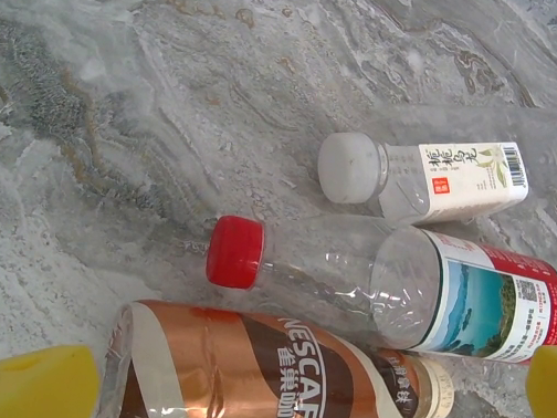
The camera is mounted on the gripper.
Should the jaws be shifted right to match up with the brown bottle at 219,388? (Y/N) N
Should the jaws be shifted right to match up with the red-cap bottle at 234,255? (Y/N) N
Should the jaws be shifted right to match up with the red label at 512,262? (Y/N) Y
